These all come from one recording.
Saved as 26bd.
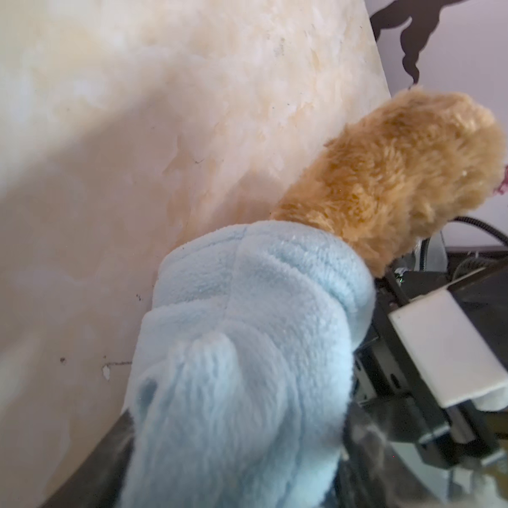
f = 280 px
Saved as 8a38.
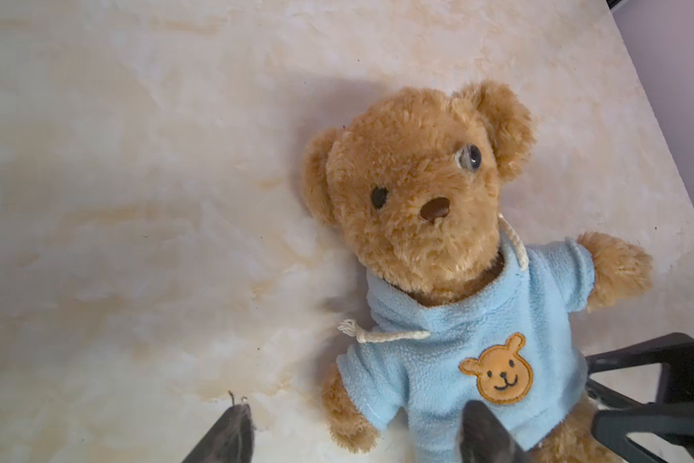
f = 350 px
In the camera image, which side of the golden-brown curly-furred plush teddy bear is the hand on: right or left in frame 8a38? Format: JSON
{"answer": "left"}
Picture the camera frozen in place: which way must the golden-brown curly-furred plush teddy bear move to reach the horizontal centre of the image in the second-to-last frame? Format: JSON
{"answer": "left"}
